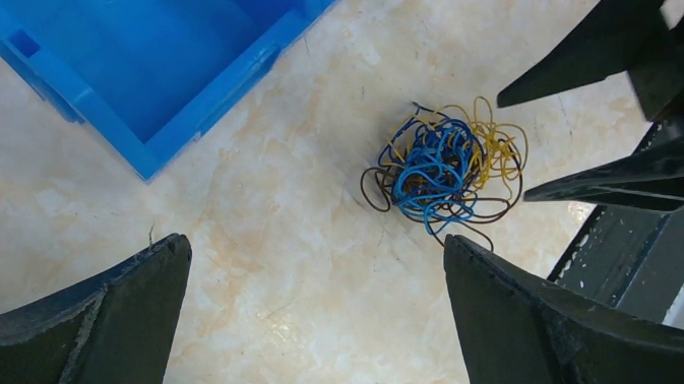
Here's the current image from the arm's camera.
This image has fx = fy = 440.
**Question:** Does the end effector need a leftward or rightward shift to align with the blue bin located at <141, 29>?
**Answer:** left

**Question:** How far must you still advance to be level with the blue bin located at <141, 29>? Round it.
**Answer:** 19cm

